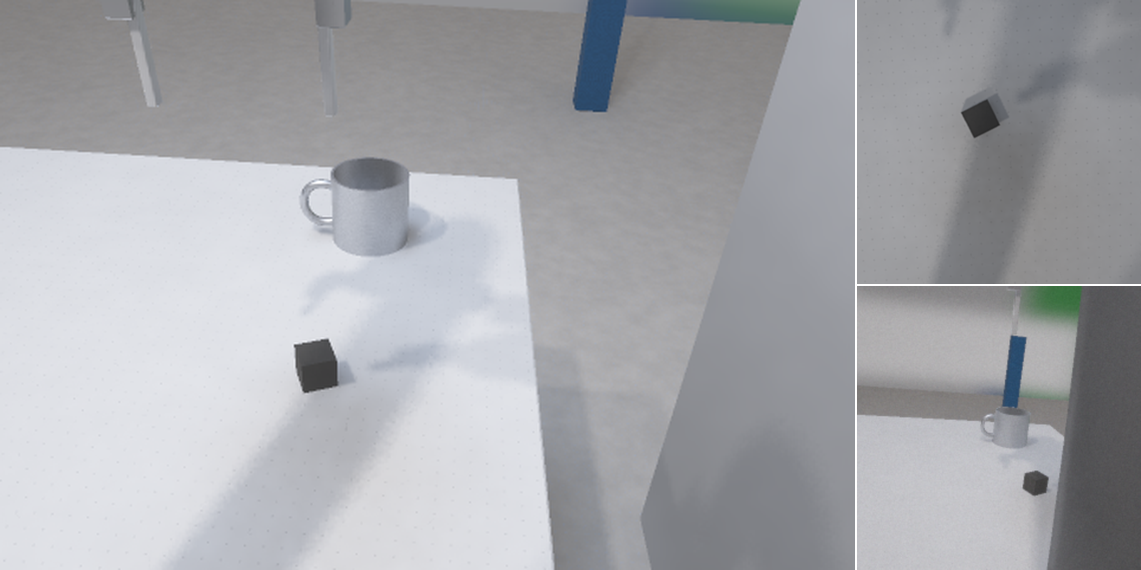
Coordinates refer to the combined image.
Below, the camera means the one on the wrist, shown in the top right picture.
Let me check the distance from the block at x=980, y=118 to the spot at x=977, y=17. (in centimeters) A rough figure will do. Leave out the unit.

12

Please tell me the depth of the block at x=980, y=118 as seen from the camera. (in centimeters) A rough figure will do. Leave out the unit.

32

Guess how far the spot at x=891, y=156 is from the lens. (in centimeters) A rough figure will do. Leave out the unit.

35

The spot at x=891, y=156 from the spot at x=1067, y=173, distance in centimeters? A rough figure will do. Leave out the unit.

21

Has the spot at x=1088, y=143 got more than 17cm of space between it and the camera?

yes

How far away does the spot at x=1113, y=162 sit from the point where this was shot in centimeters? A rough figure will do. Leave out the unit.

38

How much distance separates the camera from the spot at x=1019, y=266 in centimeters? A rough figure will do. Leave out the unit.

38

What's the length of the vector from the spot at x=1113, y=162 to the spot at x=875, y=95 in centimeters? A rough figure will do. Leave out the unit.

29

